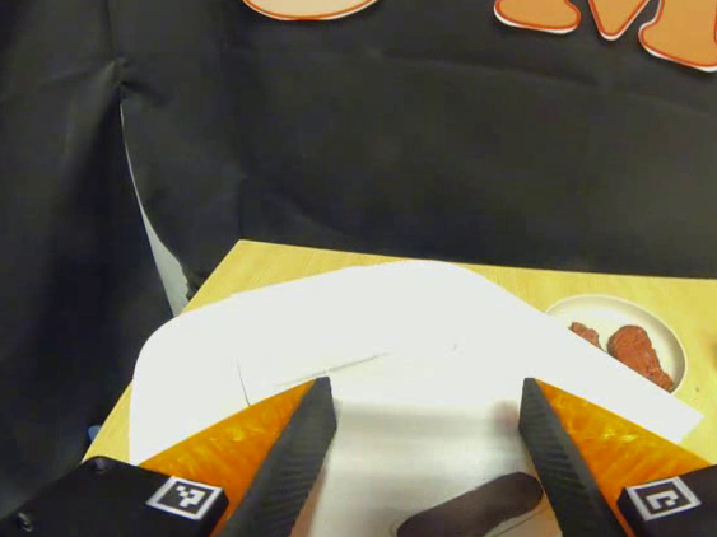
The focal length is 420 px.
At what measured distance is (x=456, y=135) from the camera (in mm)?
551

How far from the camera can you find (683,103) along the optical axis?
1.331 feet

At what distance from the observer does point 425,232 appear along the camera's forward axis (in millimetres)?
682

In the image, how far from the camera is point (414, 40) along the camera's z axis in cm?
47.4

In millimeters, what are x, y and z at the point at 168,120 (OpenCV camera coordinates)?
(-382, -311, 686)

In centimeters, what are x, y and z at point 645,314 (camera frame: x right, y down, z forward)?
(37.9, 8.2, 44.7)

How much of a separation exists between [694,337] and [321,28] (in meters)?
0.75

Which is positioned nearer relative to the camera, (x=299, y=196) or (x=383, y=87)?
(x=383, y=87)

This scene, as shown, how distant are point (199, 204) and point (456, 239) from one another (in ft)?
1.76

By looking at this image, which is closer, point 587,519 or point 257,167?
point 587,519

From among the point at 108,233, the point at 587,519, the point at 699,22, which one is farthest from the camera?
the point at 108,233

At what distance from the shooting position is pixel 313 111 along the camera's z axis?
594 mm

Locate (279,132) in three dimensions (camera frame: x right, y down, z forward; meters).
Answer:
(-0.139, -0.254, 0.643)

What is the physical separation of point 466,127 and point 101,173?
68.1 cm

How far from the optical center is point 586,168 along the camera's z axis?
1.721 feet

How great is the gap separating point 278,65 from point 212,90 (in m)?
0.15

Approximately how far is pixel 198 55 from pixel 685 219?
36.09 inches

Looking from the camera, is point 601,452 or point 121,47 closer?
point 601,452

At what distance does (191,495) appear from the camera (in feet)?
0.25

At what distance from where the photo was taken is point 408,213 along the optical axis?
26.31 inches

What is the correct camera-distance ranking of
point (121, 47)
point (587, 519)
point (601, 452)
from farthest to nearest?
point (121, 47)
point (601, 452)
point (587, 519)

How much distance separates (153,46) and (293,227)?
1.616ft

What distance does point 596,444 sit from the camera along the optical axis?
0.313 ft
